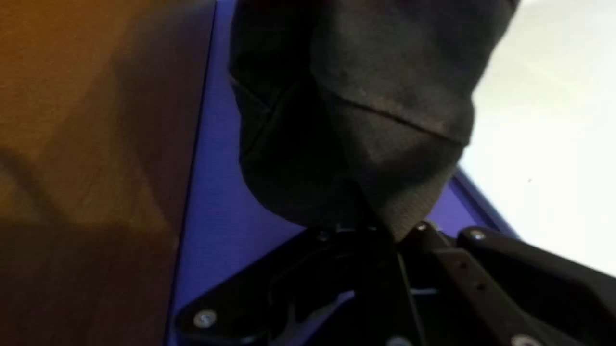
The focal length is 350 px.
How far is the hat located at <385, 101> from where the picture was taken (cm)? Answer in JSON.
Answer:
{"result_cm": 9}
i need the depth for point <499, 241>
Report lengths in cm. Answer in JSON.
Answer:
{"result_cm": 12}
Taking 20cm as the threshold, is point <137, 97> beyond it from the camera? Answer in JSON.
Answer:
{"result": true}
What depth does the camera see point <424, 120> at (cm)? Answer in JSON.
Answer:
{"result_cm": 10}
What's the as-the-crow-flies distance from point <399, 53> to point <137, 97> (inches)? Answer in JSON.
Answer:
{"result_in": 16}
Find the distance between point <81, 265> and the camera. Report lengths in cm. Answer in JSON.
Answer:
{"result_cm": 24}
